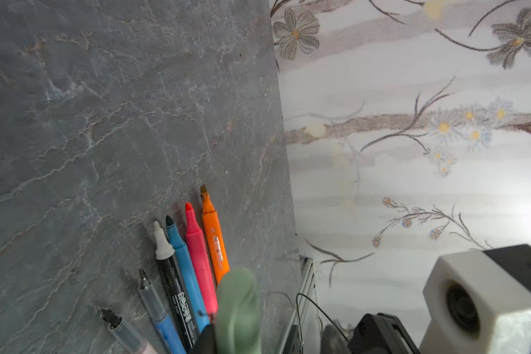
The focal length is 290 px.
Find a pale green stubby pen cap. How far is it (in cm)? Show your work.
Pixel: (235, 340)
Edge pixels: (216, 342), (259, 340)
Size in pixels = √((259 - 216)² + (342 - 340)²) = 43 px
True size ≈ 1.3 cm
Distance from the camera = focal length · true size / size in pixels = 290 · 1.3 / 43 = 8.8 cm
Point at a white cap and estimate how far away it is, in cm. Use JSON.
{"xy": [164, 252], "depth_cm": 21.8}
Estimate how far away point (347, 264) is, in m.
0.726
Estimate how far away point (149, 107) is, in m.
0.226
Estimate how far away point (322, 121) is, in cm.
66.1
